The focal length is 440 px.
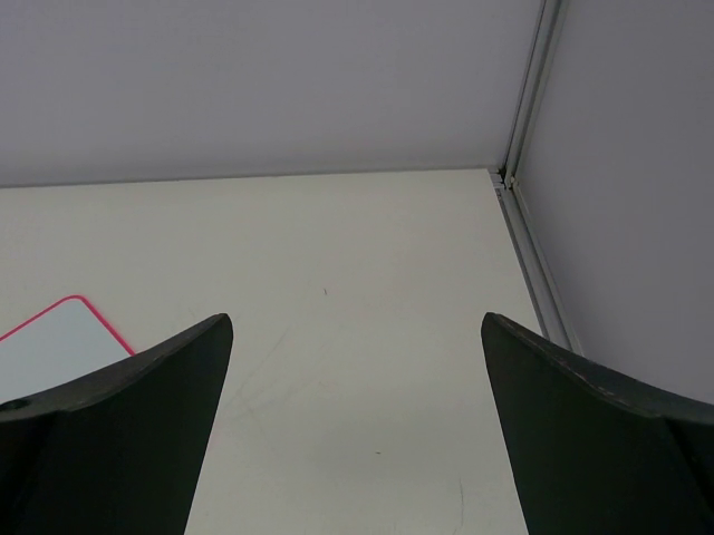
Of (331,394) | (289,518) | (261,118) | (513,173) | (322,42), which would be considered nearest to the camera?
(289,518)

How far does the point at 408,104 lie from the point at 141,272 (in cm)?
52.3

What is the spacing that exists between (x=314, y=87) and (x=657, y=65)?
490 millimetres

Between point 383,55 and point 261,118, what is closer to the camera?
point 383,55

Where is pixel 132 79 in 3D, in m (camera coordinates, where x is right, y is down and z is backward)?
(-0.377, -0.323, -0.718)

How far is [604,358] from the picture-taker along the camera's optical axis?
531 millimetres

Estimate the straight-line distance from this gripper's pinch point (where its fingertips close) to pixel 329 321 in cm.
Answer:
45.3

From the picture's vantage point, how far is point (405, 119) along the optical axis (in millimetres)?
771

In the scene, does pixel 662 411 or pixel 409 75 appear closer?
pixel 662 411

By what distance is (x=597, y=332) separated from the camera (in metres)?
0.544

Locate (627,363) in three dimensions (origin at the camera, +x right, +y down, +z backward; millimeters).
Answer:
(301, 101, -483)

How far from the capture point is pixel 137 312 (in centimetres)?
62.8

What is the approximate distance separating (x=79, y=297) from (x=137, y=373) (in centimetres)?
67.4

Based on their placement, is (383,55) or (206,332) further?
(383,55)

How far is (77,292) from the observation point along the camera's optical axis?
660mm

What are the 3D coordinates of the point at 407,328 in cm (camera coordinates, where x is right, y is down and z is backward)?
(6.7, 7.4, -58.7)

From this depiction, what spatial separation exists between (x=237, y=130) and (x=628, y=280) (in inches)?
26.06

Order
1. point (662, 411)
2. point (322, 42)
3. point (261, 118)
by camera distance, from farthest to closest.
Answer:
point (261, 118)
point (322, 42)
point (662, 411)

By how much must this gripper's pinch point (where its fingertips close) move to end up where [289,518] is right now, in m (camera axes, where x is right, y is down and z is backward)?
(-0.069, 0.233, -0.290)

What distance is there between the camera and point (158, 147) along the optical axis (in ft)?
2.670

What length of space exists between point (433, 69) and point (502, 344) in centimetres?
67.9

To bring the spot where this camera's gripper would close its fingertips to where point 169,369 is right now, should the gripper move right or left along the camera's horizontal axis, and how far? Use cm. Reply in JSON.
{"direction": "left", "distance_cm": 4.3}

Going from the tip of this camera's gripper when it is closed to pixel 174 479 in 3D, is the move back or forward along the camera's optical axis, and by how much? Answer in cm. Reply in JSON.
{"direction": "back", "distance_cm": 4.4}

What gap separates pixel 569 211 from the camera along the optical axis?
2.007 feet

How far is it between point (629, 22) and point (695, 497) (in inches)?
22.19

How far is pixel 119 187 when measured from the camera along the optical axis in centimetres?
83.8

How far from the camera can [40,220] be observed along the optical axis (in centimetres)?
78.4
